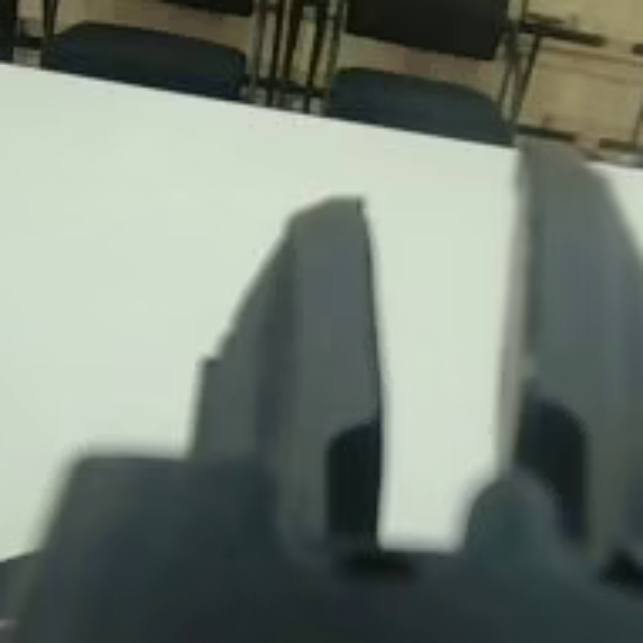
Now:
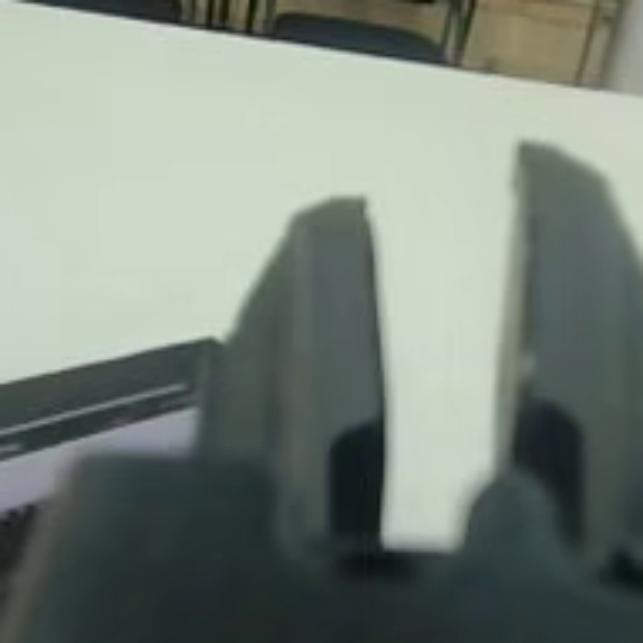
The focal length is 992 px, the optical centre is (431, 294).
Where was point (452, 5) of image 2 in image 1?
[511, 62]
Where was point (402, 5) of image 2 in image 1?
[461, 61]
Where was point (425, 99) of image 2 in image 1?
[487, 183]
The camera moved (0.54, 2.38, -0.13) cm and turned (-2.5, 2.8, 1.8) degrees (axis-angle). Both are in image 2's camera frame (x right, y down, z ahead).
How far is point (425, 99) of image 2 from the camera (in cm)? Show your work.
In image 1: (487, 183)
Lens distortion: small
Without the rotation = (487, 183) rotated by (2.5, -2.8, -1.8) degrees = (434, 138)
Disparity in y = 138 - 99 = 39 px
Pixels from centre = 138 - 294 = -156 px
Depth = (focal length * move down - pixels from centre * move ahead) / disparity = (992 * 2.38 - (-156) * (-0.13)) / 39 = (2360.96 - 20.28) / 39 = 2340.68 / 39 = 60.0 cm
